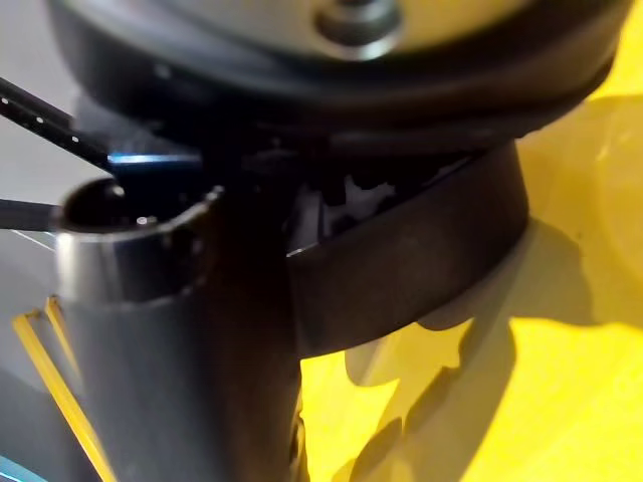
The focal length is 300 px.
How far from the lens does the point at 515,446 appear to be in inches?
4.65

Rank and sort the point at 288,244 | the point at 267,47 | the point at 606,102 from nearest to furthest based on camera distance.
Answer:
the point at 267,47 → the point at 288,244 → the point at 606,102

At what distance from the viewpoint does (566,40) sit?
0.04 m

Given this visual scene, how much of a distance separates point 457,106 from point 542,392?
11.4 centimetres

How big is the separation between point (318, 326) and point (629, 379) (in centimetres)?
10.2

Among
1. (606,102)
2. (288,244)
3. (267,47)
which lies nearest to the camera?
(267,47)

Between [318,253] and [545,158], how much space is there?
0.370ft

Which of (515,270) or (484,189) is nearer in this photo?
(484,189)

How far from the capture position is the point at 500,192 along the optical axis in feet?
0.31

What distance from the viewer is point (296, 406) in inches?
2.91

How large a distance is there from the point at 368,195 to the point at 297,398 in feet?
0.18

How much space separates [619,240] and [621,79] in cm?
6.3

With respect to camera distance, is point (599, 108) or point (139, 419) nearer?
point (139, 419)

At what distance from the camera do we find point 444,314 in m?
0.14

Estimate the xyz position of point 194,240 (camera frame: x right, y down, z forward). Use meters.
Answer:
(-0.019, -0.001, 0.044)

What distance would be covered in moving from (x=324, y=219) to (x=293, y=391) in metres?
0.04

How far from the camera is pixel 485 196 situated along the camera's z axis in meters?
0.09

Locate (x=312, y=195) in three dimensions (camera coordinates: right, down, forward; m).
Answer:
(-0.004, -0.014, 0.080)

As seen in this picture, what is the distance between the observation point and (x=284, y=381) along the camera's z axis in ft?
0.22

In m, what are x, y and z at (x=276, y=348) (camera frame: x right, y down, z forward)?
(-0.011, 0.021, 0.062)

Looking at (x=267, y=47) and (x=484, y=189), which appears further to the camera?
(x=484, y=189)

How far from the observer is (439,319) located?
145 mm

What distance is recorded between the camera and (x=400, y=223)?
8.8cm
